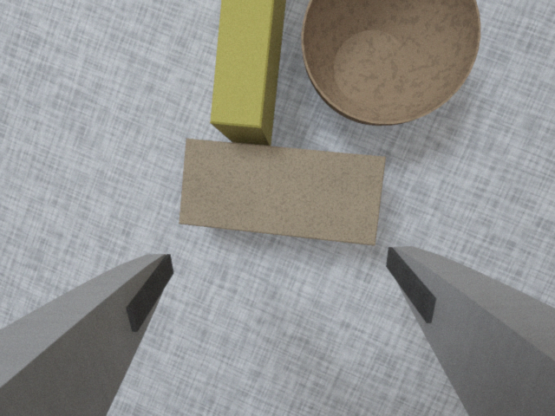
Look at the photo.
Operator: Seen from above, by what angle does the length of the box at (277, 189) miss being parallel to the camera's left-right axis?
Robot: Approx. 6 degrees.
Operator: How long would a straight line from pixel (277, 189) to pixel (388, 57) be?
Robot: Approx. 11.0 cm.
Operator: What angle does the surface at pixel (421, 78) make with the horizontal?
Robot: Approx. 46 degrees.
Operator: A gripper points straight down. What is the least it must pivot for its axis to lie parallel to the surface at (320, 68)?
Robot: Approx. 41 degrees.
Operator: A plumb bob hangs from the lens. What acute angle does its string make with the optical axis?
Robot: Approx. 4 degrees.
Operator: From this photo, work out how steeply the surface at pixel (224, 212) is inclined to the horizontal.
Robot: Approx. 0 degrees.
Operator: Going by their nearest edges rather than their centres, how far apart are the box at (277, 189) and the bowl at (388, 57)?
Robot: Approx. 1.6 cm.
